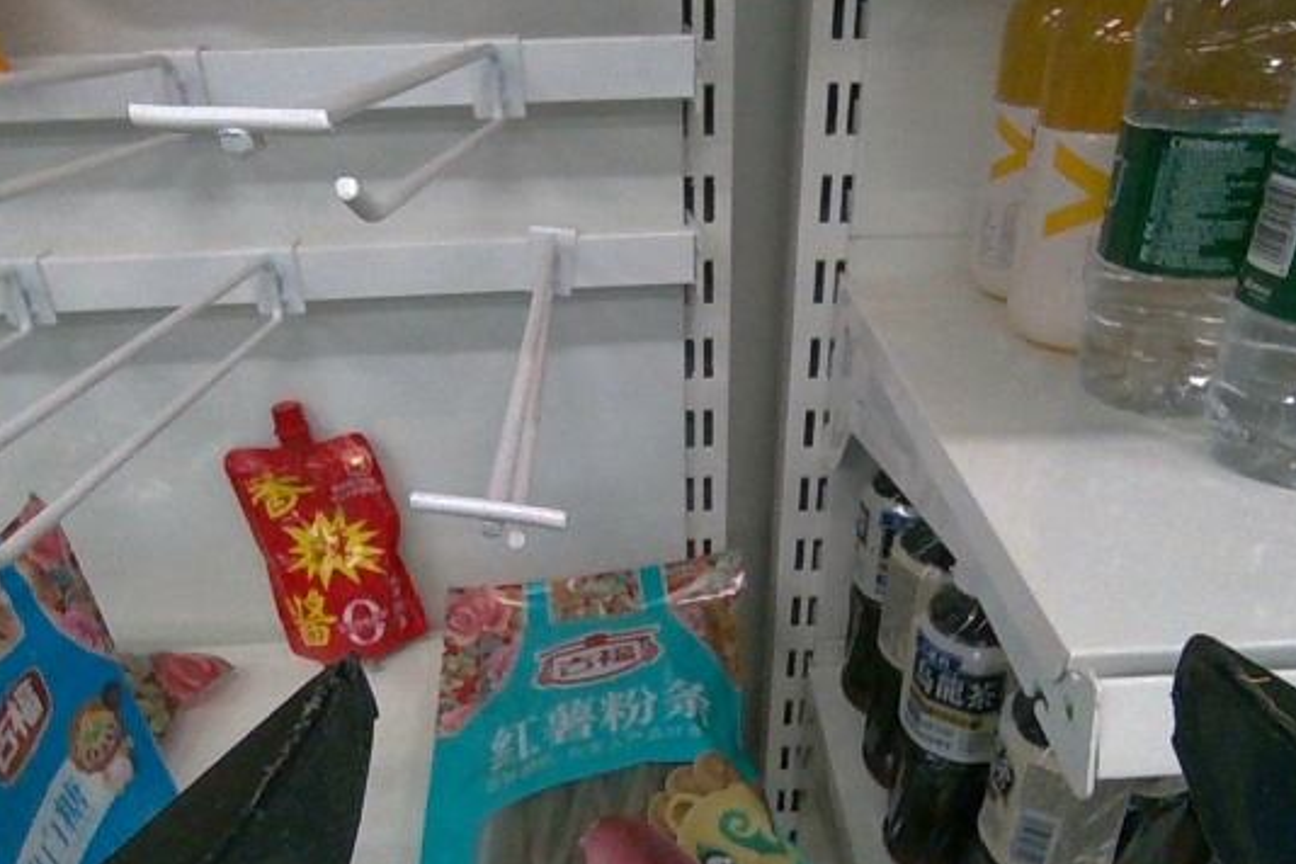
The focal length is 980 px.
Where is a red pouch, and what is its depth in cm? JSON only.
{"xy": [319, 547], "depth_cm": 60.4}
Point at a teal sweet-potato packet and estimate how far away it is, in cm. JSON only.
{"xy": [612, 845], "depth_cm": 44.6}
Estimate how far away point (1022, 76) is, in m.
0.459
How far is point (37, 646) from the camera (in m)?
0.376
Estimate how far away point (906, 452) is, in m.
0.443
